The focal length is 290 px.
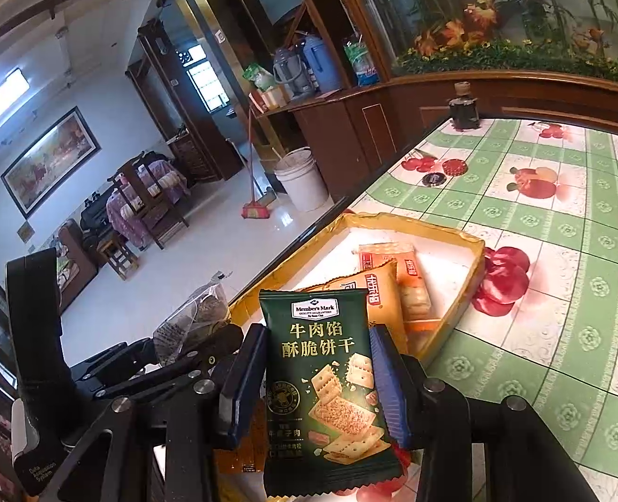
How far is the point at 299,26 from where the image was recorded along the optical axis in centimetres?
148.2

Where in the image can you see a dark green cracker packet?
[322,384]

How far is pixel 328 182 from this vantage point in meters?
1.856

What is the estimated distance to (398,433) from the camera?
6.6cm

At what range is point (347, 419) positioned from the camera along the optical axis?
0.309 ft

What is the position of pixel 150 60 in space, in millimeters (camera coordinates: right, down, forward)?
(-1974, -2370, 2603)

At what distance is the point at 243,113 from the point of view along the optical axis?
210.3 centimetres

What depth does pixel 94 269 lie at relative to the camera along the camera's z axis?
3.427m

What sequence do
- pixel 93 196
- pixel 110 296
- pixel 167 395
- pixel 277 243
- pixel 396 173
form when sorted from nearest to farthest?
1. pixel 167 395
2. pixel 396 173
3. pixel 277 243
4. pixel 110 296
5. pixel 93 196

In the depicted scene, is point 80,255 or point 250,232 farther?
point 80,255

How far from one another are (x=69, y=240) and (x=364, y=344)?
4710 millimetres

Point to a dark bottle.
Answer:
(463,109)

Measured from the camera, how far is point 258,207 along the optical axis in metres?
2.285

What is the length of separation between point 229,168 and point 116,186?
1.571m

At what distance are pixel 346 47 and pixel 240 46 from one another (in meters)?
0.904

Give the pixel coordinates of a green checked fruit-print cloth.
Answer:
[566, 225]

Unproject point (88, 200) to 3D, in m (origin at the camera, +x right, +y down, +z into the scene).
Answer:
(-3.558, -0.827, 3.623)

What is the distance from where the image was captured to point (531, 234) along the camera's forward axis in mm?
239

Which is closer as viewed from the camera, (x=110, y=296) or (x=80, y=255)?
(x=110, y=296)
